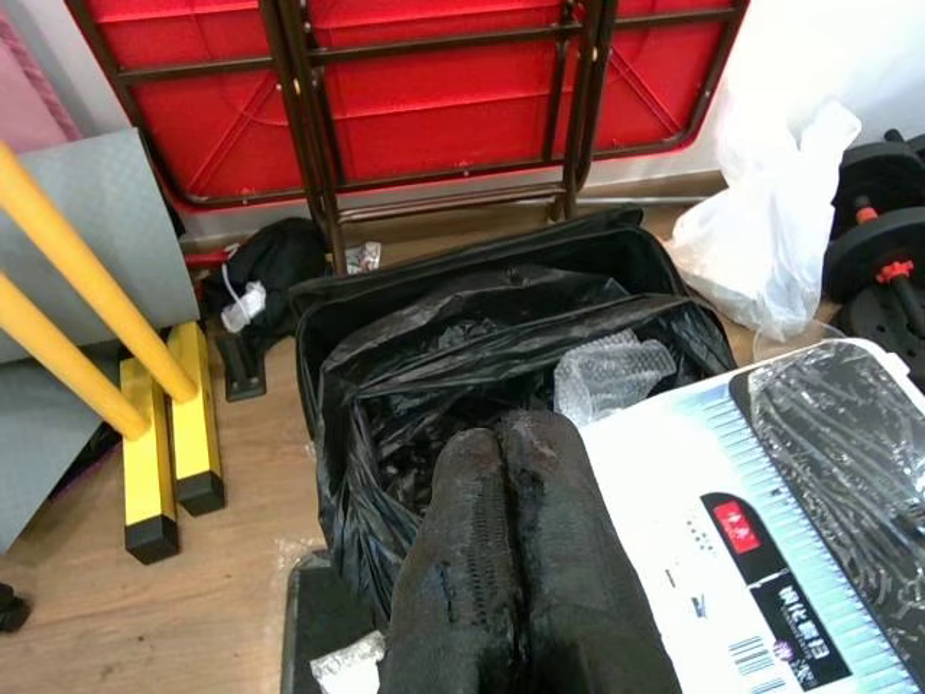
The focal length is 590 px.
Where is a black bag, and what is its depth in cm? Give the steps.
Location: (415, 353)
Edge pixels: (316, 470), (645, 231)
Size in the image = sqrt((645 - 316)^2 + (470 - 231)^2) = 407 px
Physical size: about 50.1 cm
Depth = focal length * physical size / size in the image = 590 * 50.1 / 407 = 72.6 cm
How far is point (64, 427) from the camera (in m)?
0.827
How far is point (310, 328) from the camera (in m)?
0.701
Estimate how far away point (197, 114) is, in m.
0.809
